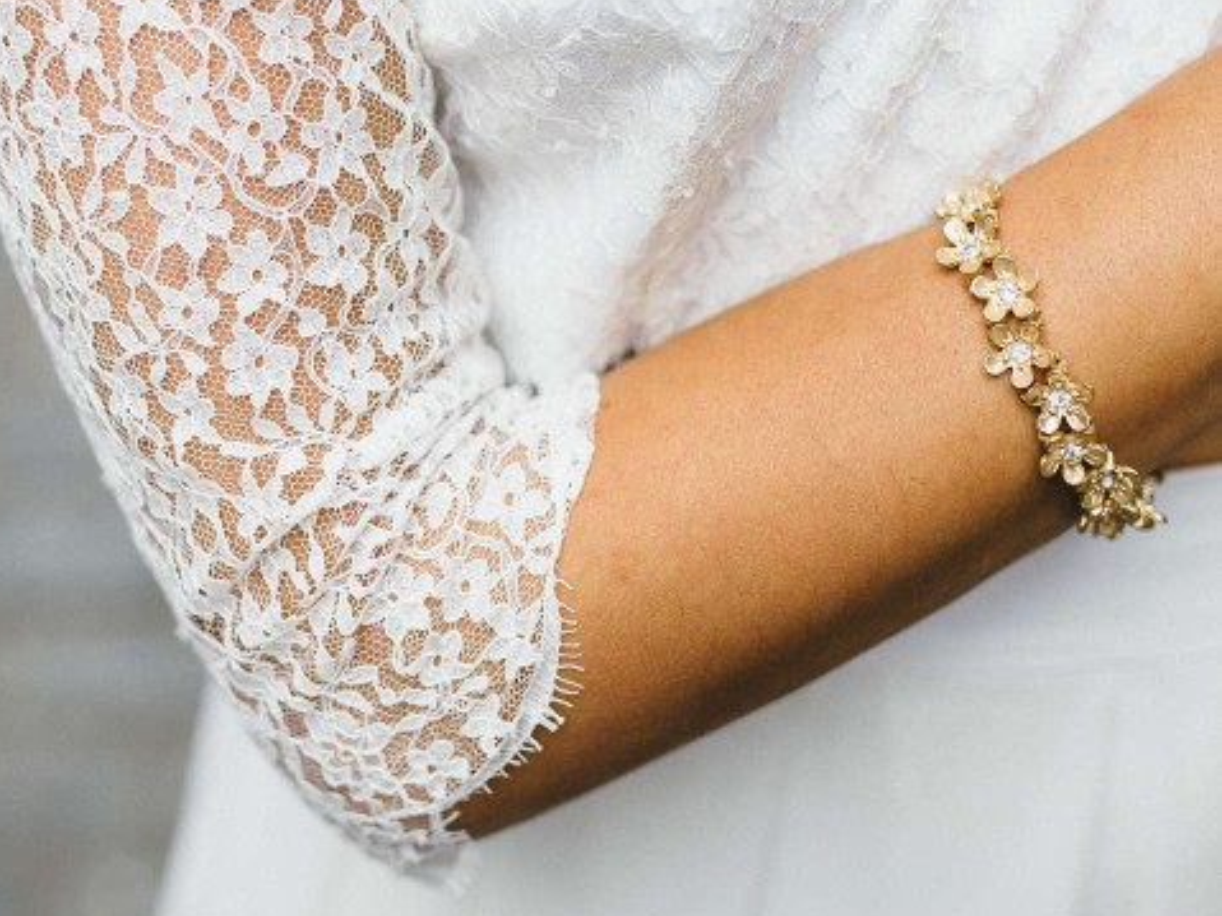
* **the point at [720, 871] or the flower charm bracelet at [1039, 366] farther away:** the point at [720, 871]
* **nearer the camera, the point at [600, 835] or the point at [1103, 302]:** the point at [1103, 302]
* **the point at [963, 401] observed depth:** 61.8cm
* **direct distance the point at [963, 401]–the flower charm bracelet at [1039, 366]:** 1.4cm
